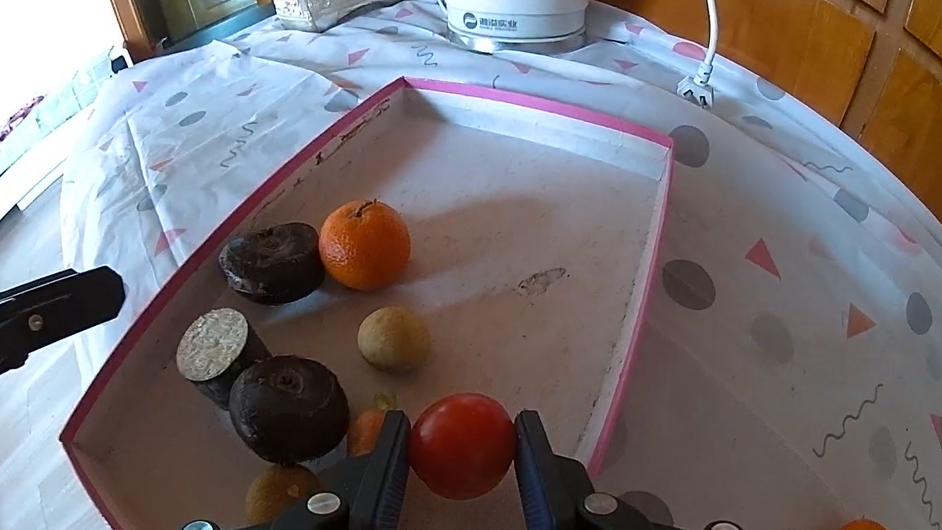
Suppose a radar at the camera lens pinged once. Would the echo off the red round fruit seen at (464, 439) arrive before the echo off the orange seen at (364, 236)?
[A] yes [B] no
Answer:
A
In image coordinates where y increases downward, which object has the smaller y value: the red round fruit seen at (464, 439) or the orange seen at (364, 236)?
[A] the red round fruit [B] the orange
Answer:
B
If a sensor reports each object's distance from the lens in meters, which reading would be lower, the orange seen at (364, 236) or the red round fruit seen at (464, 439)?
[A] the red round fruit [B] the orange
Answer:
A
